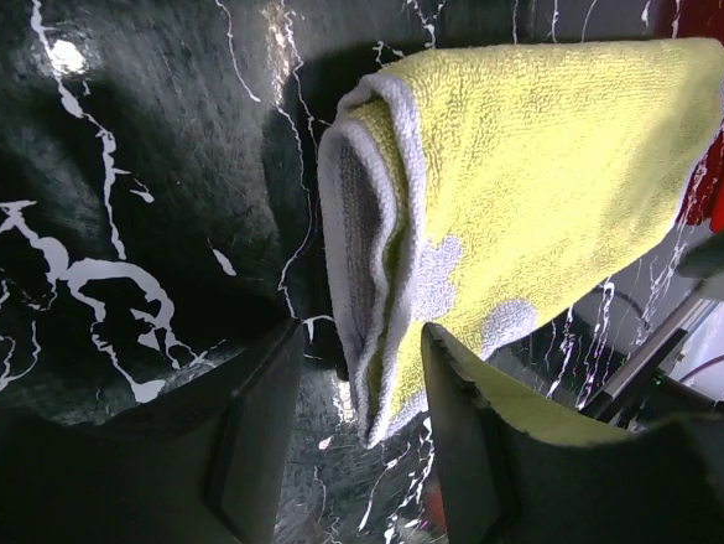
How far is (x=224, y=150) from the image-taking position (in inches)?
4.53

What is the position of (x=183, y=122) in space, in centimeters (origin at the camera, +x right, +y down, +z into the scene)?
(-3.9, -3.3, 10.6)

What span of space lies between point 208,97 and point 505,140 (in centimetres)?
8.8

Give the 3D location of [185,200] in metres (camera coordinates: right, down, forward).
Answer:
(-0.042, -0.017, 0.113)

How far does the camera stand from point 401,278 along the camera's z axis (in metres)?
0.13

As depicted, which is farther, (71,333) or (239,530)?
(71,333)

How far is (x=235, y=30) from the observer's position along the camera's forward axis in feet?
0.35

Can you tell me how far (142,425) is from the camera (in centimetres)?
6.7

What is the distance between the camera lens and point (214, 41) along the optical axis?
0.340ft

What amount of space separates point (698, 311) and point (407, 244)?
24.32 inches

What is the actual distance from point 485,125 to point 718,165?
0.38 metres

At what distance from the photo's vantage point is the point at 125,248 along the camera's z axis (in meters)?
0.11

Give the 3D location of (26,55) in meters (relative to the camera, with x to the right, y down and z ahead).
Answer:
(-0.059, -0.038, 0.084)

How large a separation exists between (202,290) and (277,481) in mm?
52

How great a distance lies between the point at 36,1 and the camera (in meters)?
0.08

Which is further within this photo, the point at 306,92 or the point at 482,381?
the point at 306,92

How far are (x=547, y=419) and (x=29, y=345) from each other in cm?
10.5

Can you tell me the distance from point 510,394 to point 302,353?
0.08 meters

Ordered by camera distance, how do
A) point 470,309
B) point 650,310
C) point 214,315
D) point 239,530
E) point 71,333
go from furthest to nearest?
point 650,310, point 470,309, point 214,315, point 71,333, point 239,530

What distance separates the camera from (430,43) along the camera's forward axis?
14.3cm

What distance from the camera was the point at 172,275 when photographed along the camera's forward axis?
119 mm

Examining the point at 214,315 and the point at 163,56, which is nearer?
the point at 163,56

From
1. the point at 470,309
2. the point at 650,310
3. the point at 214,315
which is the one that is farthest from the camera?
the point at 650,310
